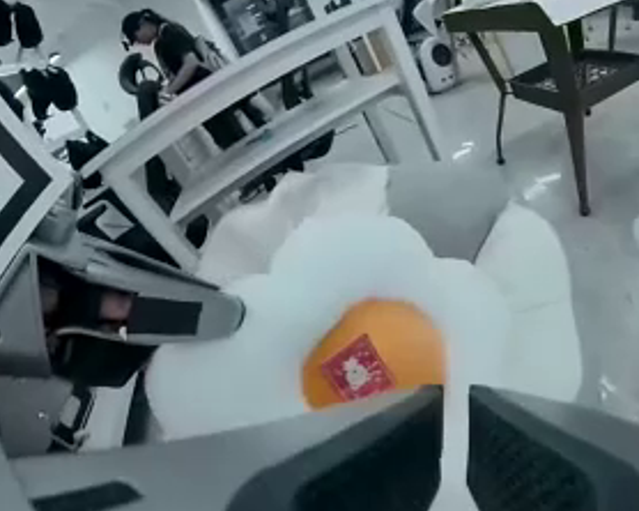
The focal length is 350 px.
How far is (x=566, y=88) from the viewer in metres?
0.700

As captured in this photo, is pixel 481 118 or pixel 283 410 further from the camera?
pixel 481 118

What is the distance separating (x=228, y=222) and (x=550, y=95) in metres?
0.987

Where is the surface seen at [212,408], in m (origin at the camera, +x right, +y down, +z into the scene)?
(-0.069, 0.093, 0.220)

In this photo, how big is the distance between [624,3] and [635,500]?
98.3 centimetres

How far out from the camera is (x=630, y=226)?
0.720m

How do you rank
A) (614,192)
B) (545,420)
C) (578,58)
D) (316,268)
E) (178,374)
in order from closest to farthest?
1. (545,420)
2. (178,374)
3. (316,268)
4. (614,192)
5. (578,58)

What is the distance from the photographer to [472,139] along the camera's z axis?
1654 millimetres

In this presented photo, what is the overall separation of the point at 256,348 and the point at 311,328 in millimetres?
38

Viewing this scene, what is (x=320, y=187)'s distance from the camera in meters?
0.816

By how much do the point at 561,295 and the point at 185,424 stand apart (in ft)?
1.897

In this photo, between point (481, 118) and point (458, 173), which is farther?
point (481, 118)

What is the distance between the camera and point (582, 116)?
0.731 meters

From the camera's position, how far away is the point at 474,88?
223.8 cm

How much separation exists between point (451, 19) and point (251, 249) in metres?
0.950

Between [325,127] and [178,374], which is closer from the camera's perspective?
[178,374]

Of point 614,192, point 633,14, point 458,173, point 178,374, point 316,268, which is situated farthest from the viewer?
point 633,14

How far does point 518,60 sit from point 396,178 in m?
2.271

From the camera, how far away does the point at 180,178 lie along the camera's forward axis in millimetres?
1278

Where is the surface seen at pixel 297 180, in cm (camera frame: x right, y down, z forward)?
(-5.3, -16.6, 80.1)

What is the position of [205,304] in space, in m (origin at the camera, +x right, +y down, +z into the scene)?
(-0.066, 0.028, 0.211)

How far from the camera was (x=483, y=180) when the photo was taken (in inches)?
26.76

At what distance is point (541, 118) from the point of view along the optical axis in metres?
1.433
